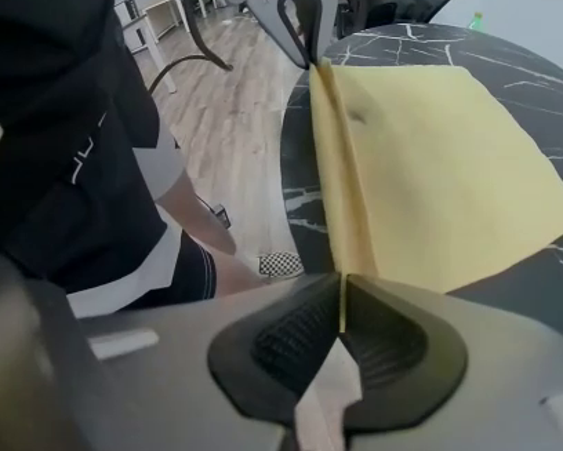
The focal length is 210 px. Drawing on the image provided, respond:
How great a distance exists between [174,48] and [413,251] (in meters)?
3.799

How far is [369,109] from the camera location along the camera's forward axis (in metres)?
0.167

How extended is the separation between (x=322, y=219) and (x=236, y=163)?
1.104 metres

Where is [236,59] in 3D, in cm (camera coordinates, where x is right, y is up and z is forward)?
(-57.4, 163.3, 176.9)

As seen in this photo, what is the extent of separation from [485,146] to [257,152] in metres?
1.144

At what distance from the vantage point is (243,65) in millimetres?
1678

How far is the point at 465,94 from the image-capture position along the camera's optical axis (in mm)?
149

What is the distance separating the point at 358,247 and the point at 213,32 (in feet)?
12.651

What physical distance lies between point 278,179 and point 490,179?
0.980m

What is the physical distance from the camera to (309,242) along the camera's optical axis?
0.143 m

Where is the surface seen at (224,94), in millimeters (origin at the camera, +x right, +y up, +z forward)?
(-520, 1010, 1504)

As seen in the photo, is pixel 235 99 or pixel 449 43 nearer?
pixel 449 43

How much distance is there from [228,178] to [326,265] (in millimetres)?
1077

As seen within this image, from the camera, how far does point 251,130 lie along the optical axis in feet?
4.099

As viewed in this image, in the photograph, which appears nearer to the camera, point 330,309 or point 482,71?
point 330,309

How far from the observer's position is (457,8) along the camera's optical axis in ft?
1.228

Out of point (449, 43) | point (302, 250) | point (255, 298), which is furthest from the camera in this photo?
point (449, 43)

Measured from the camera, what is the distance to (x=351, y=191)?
141 mm

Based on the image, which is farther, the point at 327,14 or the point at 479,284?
the point at 327,14

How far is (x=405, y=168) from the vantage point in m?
0.135

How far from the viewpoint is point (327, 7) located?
0.137m

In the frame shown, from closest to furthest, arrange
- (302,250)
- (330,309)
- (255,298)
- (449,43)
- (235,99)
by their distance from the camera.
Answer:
(255,298) → (330,309) → (302,250) → (449,43) → (235,99)

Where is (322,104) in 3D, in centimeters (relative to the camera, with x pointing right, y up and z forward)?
(3.5, 11.8, 17.8)
